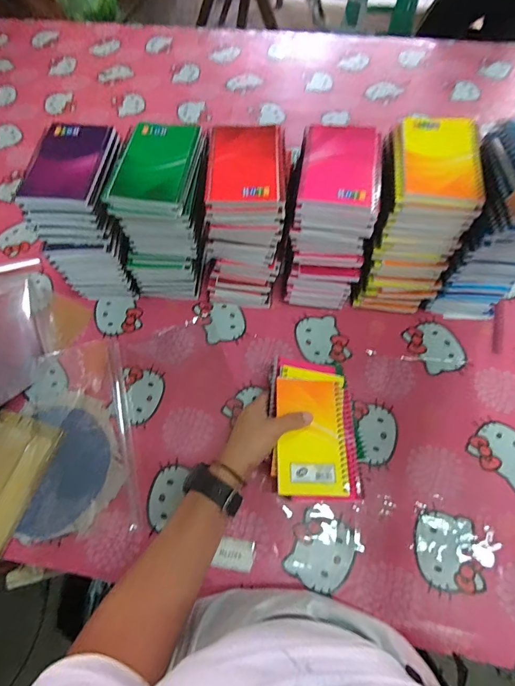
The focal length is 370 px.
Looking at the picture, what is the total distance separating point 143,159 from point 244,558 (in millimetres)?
477

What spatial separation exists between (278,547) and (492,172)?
0.496 meters

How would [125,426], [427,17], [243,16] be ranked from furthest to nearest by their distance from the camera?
[243,16], [427,17], [125,426]

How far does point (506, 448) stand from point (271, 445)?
0.308 metres

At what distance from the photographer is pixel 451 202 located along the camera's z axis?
39.6 cm

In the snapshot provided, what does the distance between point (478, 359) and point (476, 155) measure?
0.889 ft

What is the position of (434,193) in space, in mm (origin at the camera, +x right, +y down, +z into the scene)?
(187, -160, 394)

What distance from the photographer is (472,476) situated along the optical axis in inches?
18.63

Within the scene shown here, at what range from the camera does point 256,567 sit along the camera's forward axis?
431 millimetres

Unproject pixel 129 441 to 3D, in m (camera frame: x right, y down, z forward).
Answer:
(-0.171, 0.129, 0.485)

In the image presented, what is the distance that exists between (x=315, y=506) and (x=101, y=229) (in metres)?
0.428

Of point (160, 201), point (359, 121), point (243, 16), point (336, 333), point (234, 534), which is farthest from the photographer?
point (243, 16)

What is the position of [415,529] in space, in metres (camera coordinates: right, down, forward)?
(0.185, 0.219, 0.450)

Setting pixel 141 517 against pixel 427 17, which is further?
pixel 427 17

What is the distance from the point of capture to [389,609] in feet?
1.374

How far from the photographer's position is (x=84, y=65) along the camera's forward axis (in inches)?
34.76

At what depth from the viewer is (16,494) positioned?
450 millimetres

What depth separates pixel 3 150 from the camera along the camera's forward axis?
752 mm

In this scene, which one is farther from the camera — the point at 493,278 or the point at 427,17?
the point at 427,17

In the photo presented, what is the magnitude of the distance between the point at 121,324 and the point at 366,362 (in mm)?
376

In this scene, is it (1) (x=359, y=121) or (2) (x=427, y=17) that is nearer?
(1) (x=359, y=121)

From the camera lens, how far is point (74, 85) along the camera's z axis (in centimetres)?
84.3

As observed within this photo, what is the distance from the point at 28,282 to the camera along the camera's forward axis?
590 millimetres
